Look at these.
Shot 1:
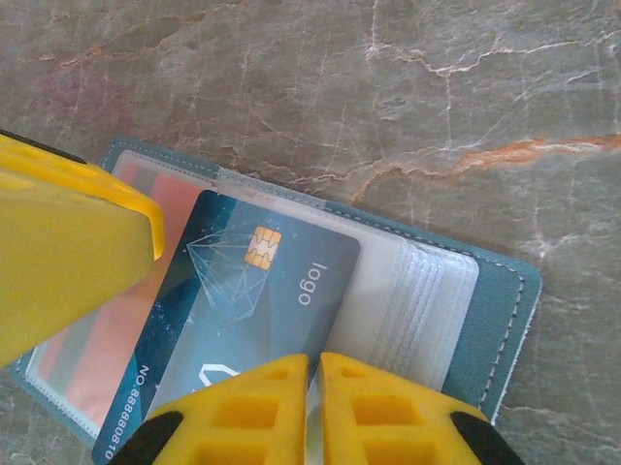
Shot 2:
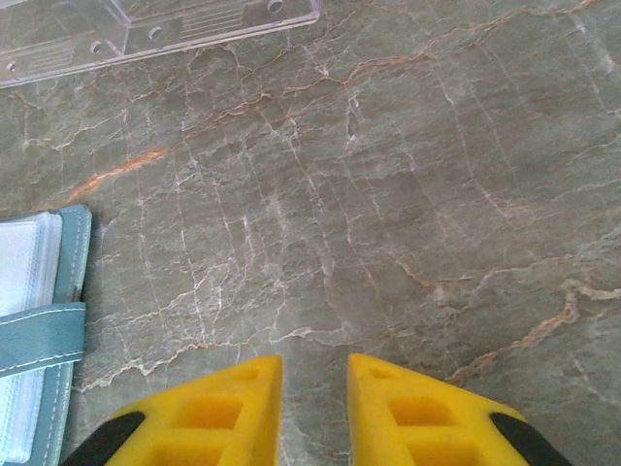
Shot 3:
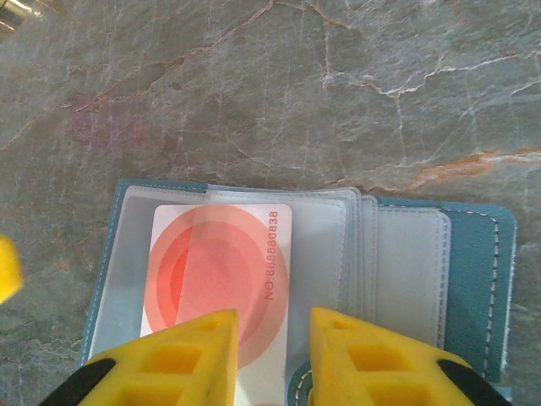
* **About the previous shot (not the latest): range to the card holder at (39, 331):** 13.4 centimetres
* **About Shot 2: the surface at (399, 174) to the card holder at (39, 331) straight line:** 13.7 centimetres
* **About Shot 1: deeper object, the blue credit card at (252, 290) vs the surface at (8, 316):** The blue credit card at (252, 290)
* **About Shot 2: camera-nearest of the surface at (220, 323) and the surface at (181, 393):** The surface at (181, 393)
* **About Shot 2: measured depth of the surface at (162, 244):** 14.8 centimetres
